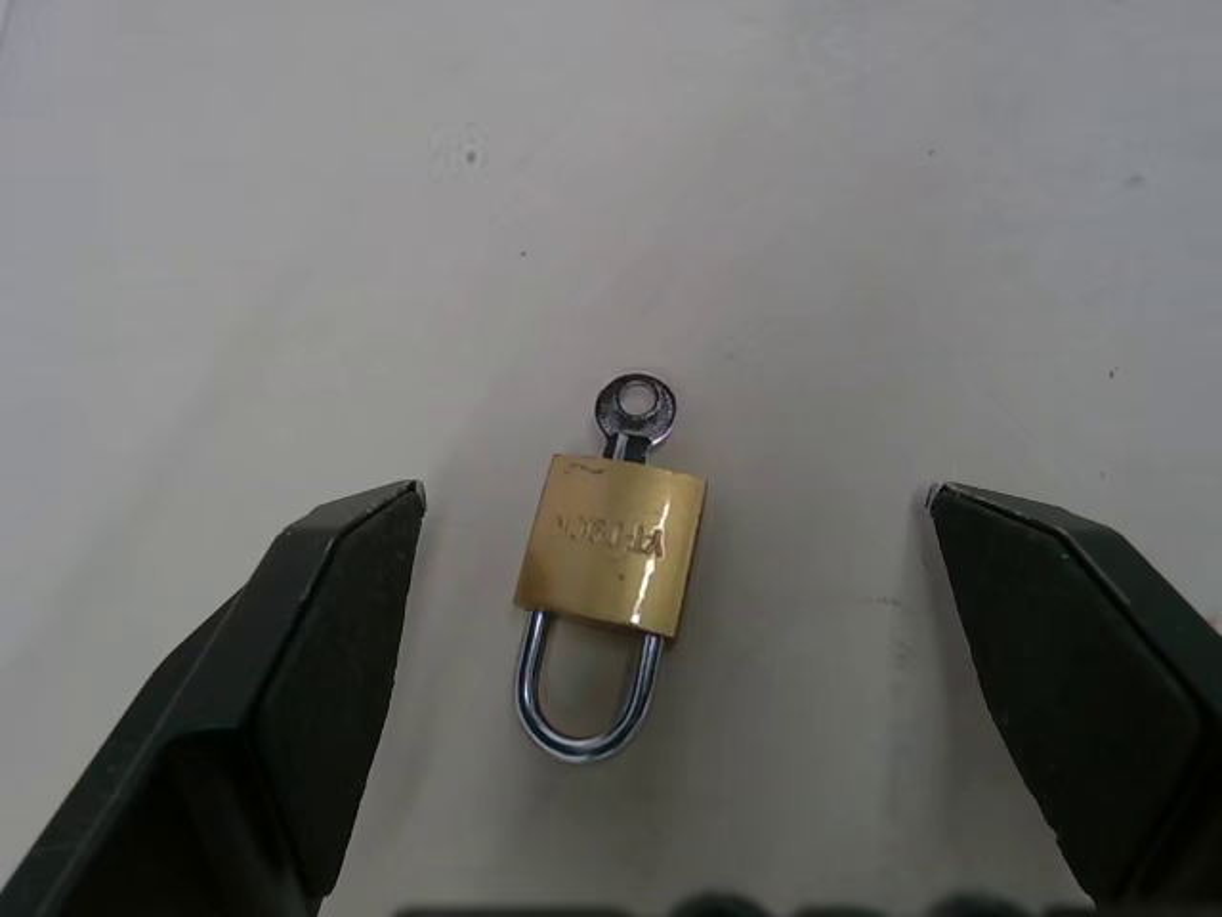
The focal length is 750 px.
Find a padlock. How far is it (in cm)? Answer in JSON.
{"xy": [617, 520], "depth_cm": 9.9}
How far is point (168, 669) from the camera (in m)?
0.062
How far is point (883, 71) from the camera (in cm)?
13.1
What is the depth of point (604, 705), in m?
0.099
